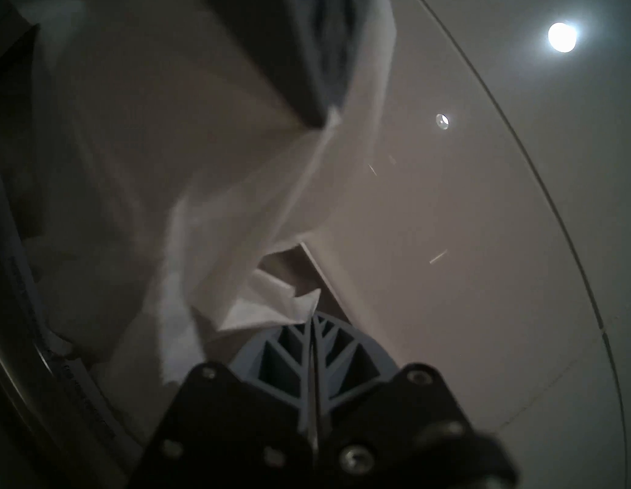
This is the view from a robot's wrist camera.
**What distance separates point (440,343) from the camera? (Unit: inches)**
5.4

**Measure the straight-line distance from point (440,343) to point (76,201). (Unit: inches)**
7.2

**How far away does point (93,267) sit from the point where this was shot? (Unit: inches)**
4.9

**Find the distance between point (397,382) and the camera. (Unit: inches)**
2.5

**Camera distance of point (76,201)? (Unit: inches)**
4.8

